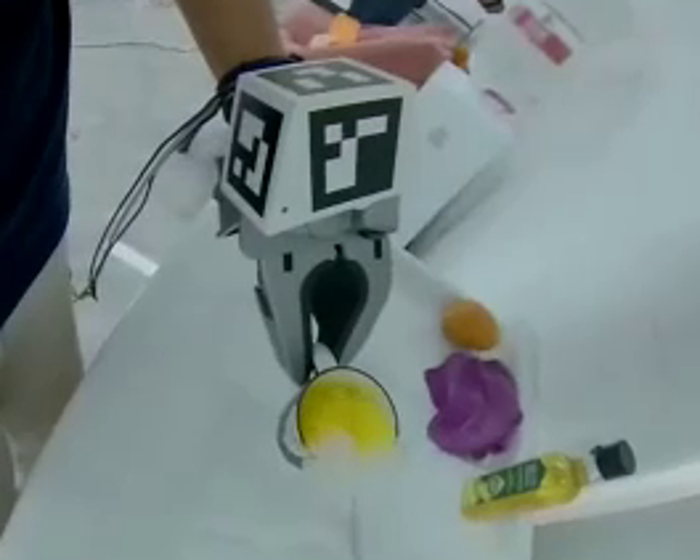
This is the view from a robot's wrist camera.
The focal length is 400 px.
Q1. Tell me the distance from the viewpoint to the surface at 208,221.
A1. 57.0 cm

Q2. Tell me the distance from the viewpoint to the cup at pixel 338,415.
A2. 24.7 cm

Q3. Tell me the distance from the viewpoint to the surface at 531,391.
A3. 53.6 cm

Q4. Tell me the distance from the viewpoint to the surface at 698,181.
A4. 52.1 cm

Q5. Tell me the distance from the viewpoint to the surface at 470,545.
A5. 38.1 cm

Q6. Tell me the distance from the viewpoint to the surface at 221,465.
A6. 38.9 cm

Q7. Can you tell if the surface at 656,338 is more than 66 cm away from the camera?
A7. No

